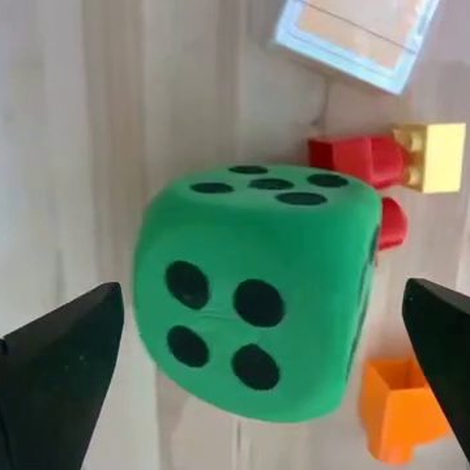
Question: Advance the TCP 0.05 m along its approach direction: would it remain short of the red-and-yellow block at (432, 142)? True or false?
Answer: true

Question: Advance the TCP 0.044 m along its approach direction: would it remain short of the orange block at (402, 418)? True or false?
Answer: true

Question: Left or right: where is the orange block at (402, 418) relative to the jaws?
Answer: right

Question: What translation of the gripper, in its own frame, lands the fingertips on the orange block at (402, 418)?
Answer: right by 0.083 m, down by 0.123 m, forward by 0.089 m

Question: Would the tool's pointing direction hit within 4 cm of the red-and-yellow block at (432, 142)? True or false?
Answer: false

